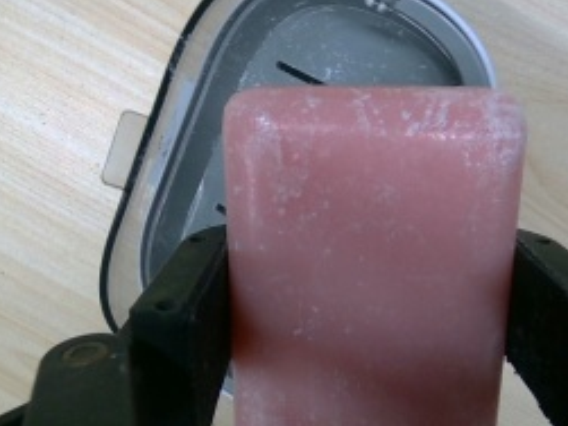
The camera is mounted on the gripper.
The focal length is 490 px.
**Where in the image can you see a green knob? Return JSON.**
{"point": null}

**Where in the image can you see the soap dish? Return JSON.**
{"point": [173, 130]}

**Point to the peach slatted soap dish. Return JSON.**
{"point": null}

